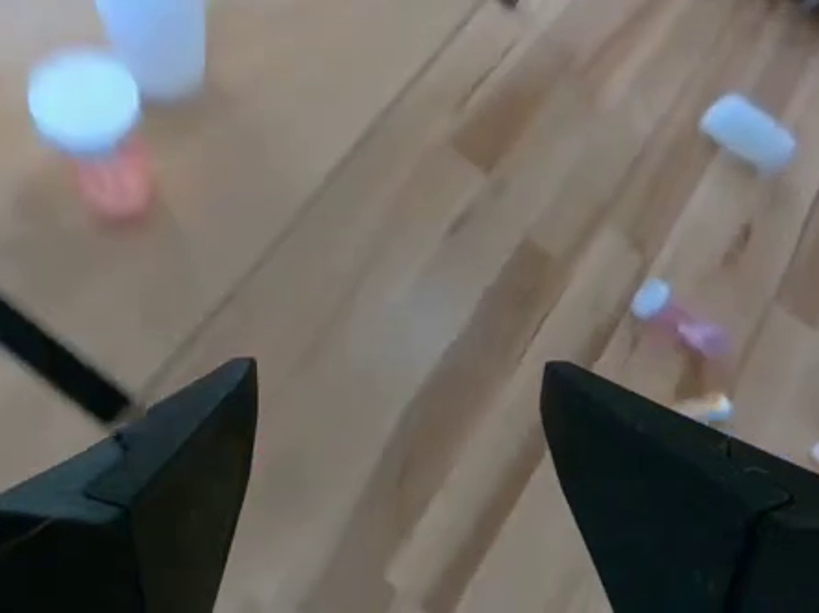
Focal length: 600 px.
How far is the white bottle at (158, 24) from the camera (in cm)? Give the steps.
Actual size ≈ 3.0 cm
Endpoints: (104, 24), (204, 24)
Size in pixels = 204 - 104 = 100 px
Depth = focal length × actual size / size in pixels = 600 × 3.0 / 100 = 18.0 cm
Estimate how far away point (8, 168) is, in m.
0.202
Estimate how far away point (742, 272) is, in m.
0.440
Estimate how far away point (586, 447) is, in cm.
8.9
